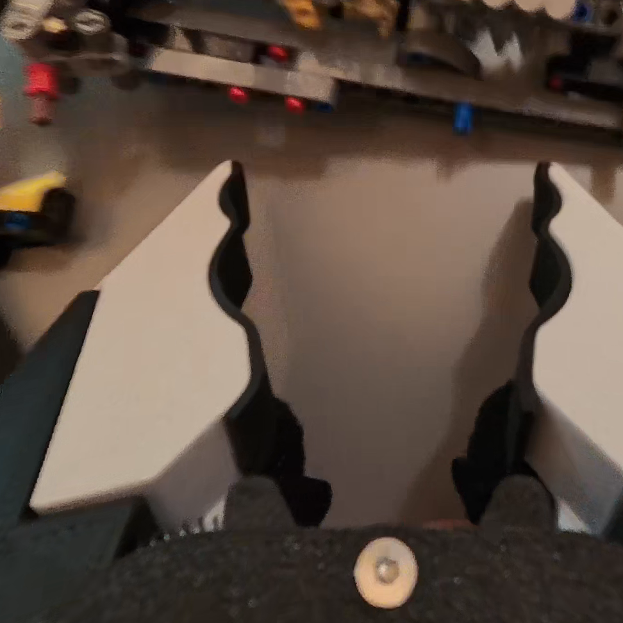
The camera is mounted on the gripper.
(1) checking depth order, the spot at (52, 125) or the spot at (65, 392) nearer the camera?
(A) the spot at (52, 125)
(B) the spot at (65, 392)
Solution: (B) the spot at (65, 392)
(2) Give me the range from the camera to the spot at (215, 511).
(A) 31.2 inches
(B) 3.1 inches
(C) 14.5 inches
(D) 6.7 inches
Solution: (B) 3.1 inches
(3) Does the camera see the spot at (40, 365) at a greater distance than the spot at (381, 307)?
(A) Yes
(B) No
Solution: (B) No
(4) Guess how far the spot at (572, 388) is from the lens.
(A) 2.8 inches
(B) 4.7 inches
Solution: (A) 2.8 inches
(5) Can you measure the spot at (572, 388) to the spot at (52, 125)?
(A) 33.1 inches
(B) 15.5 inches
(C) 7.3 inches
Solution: (C) 7.3 inches
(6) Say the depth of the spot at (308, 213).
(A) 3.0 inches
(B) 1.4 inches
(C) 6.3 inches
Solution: (C) 6.3 inches
